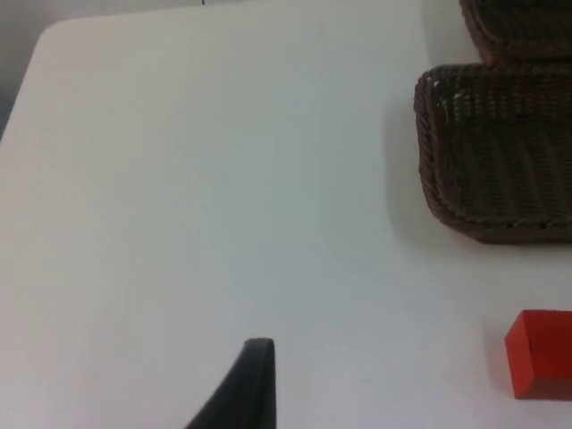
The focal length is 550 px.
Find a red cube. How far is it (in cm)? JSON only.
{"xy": [541, 353], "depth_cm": 36.3}
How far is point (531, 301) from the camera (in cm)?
43.9
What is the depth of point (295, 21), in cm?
68.9
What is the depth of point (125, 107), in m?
0.616
